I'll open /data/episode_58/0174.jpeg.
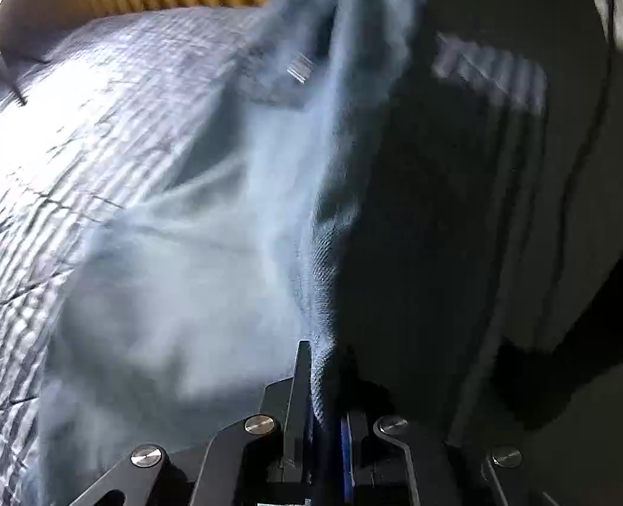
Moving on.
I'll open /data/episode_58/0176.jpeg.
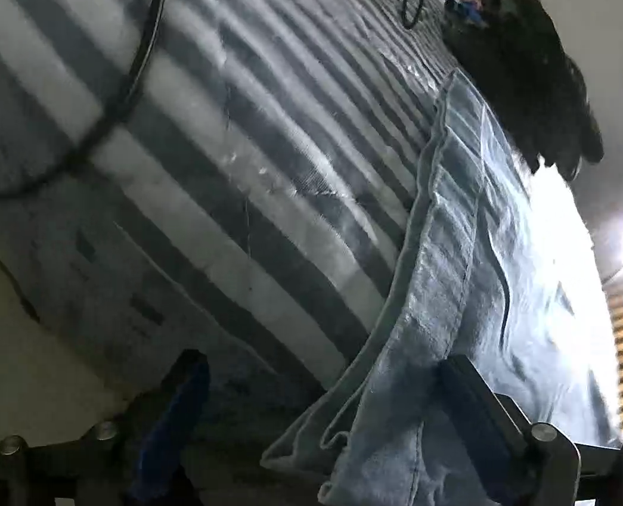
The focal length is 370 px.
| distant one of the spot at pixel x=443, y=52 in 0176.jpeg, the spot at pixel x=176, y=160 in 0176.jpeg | the spot at pixel x=443, y=52 in 0176.jpeg |
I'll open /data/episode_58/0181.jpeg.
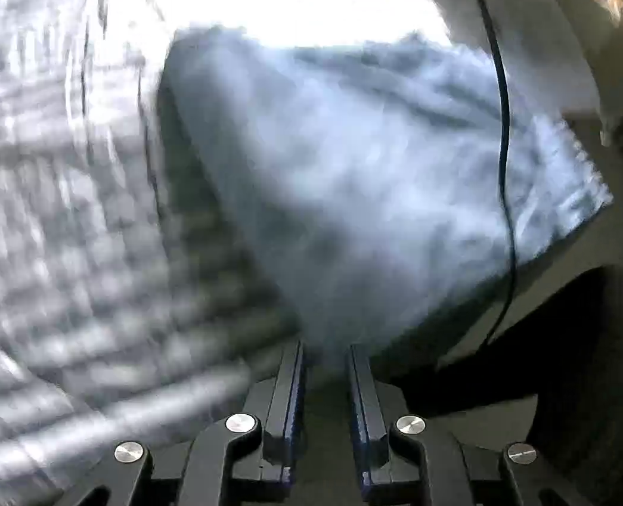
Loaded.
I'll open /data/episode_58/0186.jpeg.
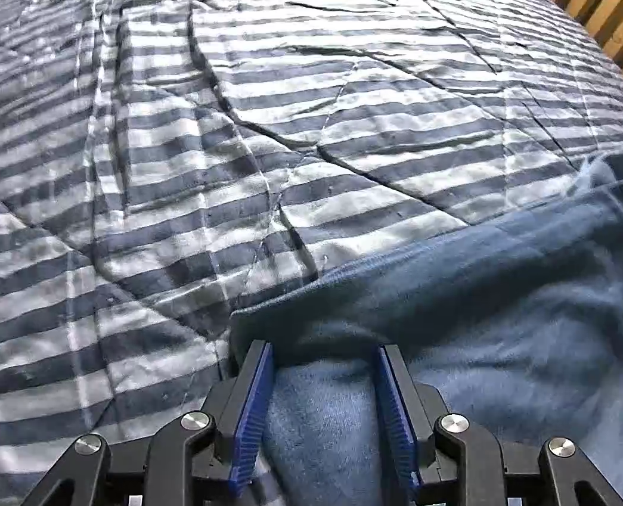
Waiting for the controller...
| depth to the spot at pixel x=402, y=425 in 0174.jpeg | 0.073 metres |
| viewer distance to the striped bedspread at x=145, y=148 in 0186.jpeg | 0.177 metres |
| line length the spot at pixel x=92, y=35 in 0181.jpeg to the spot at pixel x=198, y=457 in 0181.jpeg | 0.338 metres |
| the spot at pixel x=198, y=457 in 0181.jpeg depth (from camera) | 0.064 metres |
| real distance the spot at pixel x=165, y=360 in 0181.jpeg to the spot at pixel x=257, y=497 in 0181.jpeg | 0.100 metres |
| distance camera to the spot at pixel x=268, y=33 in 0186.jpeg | 0.238 metres |
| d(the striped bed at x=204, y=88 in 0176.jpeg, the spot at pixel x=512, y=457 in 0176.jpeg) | 0.121 metres |
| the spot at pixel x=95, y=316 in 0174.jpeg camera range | 0.193 metres |
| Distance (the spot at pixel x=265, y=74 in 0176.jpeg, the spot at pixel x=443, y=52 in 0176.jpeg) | 0.282 metres |
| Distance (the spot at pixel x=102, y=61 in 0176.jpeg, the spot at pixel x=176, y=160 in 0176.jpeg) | 0.035 metres |
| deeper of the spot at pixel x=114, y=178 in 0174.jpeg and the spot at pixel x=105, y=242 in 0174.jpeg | the spot at pixel x=114, y=178 in 0174.jpeg |
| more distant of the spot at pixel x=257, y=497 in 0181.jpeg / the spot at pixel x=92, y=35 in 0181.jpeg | the spot at pixel x=92, y=35 in 0181.jpeg |
